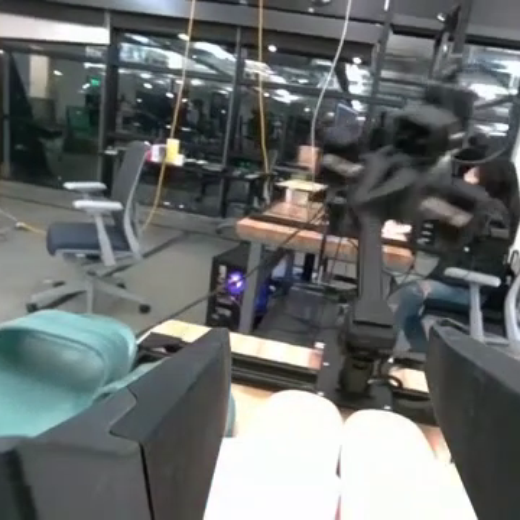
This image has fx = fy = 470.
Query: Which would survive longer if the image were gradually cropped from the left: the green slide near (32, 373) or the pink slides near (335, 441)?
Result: the pink slides
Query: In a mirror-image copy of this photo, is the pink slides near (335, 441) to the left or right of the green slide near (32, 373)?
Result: left
